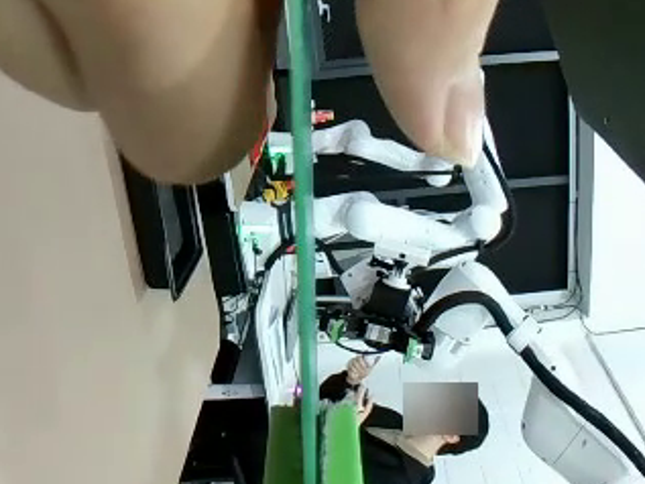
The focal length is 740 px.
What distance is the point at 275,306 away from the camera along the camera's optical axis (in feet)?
7.357

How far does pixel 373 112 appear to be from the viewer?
485.6 cm

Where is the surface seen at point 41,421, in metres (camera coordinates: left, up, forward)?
(0.177, -0.114, 0.434)

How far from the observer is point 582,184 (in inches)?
185.16

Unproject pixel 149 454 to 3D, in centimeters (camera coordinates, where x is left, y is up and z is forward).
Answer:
(15.7, -19.2, 63.7)

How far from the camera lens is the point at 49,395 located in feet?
1.487

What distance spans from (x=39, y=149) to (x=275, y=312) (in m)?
1.783

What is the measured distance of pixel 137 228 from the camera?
668 mm

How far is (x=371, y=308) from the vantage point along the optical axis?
3.280ft

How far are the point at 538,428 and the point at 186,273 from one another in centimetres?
57.7

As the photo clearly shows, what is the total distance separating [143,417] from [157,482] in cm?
6.9

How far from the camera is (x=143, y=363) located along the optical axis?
65.3cm

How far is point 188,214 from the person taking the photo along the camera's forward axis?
801mm

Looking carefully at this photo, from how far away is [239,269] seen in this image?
1.898 m

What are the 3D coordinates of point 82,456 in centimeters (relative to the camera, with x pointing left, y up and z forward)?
(17.1, -15.3, 49.3)

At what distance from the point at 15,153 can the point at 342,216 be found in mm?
1569

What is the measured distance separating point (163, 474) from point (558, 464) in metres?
0.584
